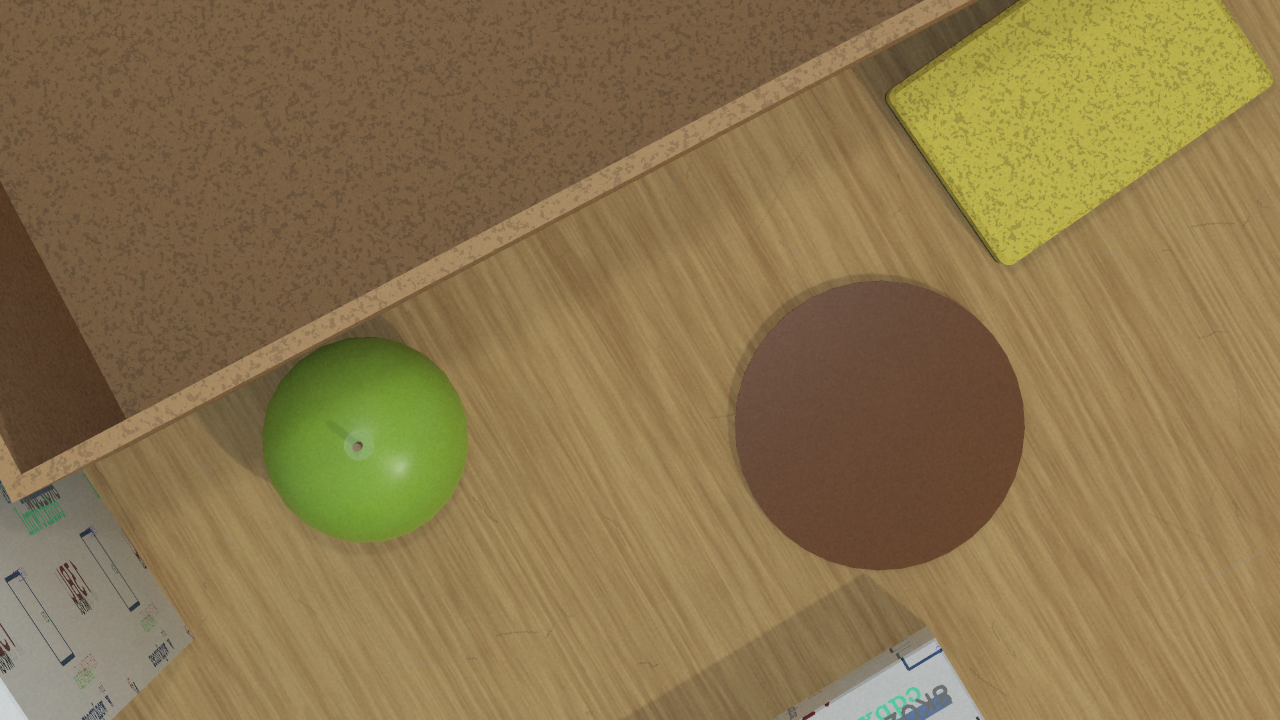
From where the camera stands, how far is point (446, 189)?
48.82 inches

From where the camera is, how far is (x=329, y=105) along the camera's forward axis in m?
1.239

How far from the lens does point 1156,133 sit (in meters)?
1.216

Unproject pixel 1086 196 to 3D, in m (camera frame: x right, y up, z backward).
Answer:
(0.137, 0.050, -1.217)

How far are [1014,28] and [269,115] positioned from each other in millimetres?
234

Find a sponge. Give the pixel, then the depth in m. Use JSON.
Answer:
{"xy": [1070, 107], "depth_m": 1.215}

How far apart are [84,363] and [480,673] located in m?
0.159

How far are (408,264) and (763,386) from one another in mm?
118

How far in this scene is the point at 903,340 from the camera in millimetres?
1241

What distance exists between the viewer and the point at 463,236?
1241 mm

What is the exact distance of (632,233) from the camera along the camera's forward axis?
124.3 centimetres

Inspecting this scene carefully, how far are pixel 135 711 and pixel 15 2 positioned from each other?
0.742 ft

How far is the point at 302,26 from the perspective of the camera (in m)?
1.238

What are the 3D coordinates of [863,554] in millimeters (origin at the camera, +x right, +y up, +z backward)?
(70, -61, -1243)

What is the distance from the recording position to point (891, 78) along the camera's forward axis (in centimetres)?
124.1
